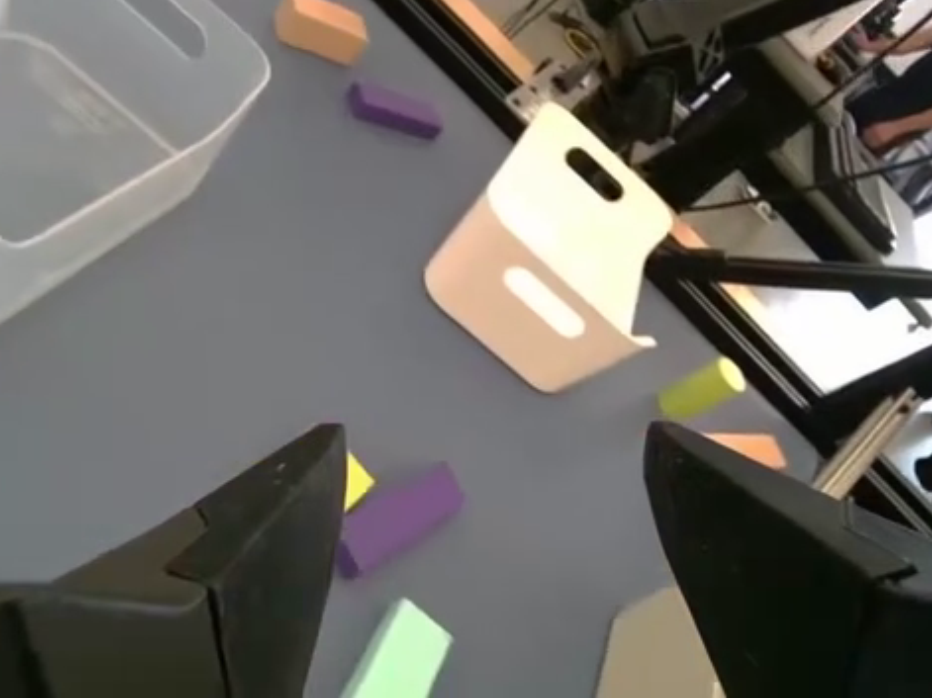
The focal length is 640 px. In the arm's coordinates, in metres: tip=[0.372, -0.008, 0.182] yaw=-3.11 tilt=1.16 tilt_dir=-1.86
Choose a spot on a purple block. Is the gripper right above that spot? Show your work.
Purple block: pixel (398, 519)
Spot straight below the gripper: (155, 678)
Error right in the picture ≈ 0.087 m
Error up in the picture ≈ 0.078 m
Picture right, in the arm's axes = (cos(yaw), sin(yaw)) = (cos(-3.11), sin(-3.11)) = (-1.000, -0.032)
Picture up, in the arm's axes = (-sin(yaw), cos(yaw)) = (0.032, -1.000)
Move = error right * picture right + error up * picture up = 0.087 * (-1.000, -0.032) + 0.078 * (0.032, -1.000) = (-0.085, -0.081) m
New position = tip + move = (0.372, -0.008) + (-0.085, -0.081) = (0.287, -0.089) m
Length of the move = sqrt((-0.085)^2 + (-0.081)^2) = 0.117 m
Lined up (within 0.02 m)? 0.117 >= 0.02, so no
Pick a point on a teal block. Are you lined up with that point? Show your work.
Teal block: pixel (396, 649)
Spot straight below the gripper: (155, 678)
Error right in the picture ≈ 0.086 m
Error up in the picture ≈ 0.019 m
Picture right, in the arm's axes = (cos(yaw), sin(yaw)) = (cos(-3.11), sin(-3.11)) = (-1.000, -0.032)
Picture up, in the arm's axes = (-sin(yaw), cos(yaw)) = (0.032, -1.000)
Move = error right * picture right + error up * picture up = 0.086 * (-1.000, -0.032) + 0.019 * (0.032, -1.000) = (-0.085, -0.022) m
New position = tip + move = (0.372, -0.008) + (-0.085, -0.022) = (0.287, -0.030) m
Length of the move = sqrt((-0.085)^2 + (-0.022)^2) = 0.088 m
Lined up (within 0.02 m)? 0.088 >= 0.02, so no
